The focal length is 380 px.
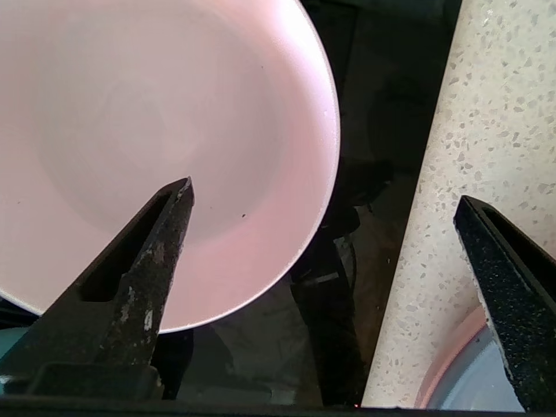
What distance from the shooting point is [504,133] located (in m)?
0.166

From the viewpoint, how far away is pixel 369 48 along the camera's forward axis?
0.501 feet

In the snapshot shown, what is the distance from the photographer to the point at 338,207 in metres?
0.167

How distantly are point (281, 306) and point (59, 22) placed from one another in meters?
0.145

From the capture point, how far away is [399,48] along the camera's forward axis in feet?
0.506

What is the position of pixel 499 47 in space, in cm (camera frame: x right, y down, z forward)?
(9.4, -6.8, 15.6)

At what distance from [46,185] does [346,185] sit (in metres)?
0.121

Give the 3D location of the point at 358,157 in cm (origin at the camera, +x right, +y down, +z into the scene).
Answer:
(3.5, -2.2, 16.2)

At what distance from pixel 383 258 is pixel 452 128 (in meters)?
0.066

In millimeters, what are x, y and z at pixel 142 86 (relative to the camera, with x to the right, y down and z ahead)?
(-53, -48, 150)

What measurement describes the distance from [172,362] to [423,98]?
166 millimetres

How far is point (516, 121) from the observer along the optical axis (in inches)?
6.50

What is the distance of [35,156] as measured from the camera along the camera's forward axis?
5.78 inches

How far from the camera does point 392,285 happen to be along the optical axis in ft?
0.587

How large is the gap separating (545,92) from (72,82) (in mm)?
200

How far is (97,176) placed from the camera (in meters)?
0.156

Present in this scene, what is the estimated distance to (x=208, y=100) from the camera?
0.152 meters
